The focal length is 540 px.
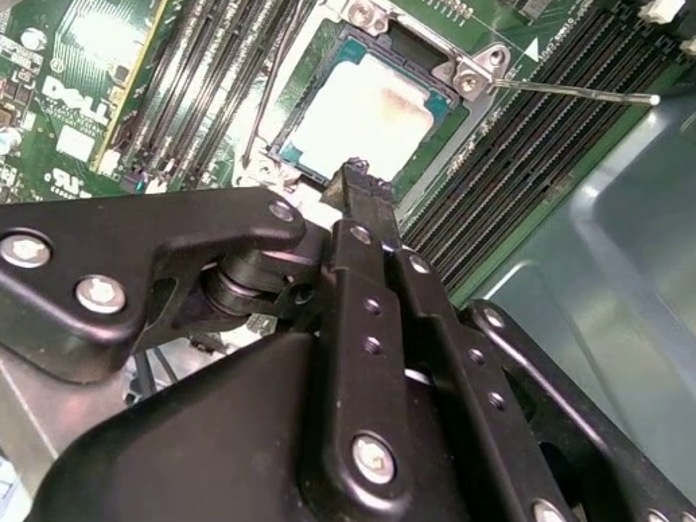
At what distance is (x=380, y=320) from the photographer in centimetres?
9.1

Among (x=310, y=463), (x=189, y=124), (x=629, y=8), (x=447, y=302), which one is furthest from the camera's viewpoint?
(x=189, y=124)

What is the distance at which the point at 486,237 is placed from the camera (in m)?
0.24

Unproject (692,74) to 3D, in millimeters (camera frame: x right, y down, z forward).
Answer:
(126, -69, 200)

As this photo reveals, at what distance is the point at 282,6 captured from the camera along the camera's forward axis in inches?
7.09

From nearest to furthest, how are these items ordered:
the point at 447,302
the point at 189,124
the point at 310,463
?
the point at 310,463, the point at 447,302, the point at 189,124

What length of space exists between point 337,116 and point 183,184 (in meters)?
0.07

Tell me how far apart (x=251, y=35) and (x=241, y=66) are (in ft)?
0.04

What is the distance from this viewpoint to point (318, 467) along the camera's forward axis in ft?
0.20

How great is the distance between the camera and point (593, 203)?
0.722ft

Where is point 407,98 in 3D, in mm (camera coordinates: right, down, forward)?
(21, -59, 194)

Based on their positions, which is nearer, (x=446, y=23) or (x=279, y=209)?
(x=279, y=209)

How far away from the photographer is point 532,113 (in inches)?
8.14

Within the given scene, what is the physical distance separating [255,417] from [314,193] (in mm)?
157

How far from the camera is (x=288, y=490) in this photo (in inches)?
2.45

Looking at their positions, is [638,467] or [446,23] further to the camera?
[446,23]

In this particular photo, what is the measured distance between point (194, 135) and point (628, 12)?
0.16 m

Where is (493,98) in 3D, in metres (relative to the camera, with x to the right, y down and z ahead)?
(0.055, -0.061, 0.202)

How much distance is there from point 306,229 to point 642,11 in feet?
0.46

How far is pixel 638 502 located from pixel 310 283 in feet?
0.22

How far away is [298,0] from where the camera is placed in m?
0.18

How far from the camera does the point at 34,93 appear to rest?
0.20 m
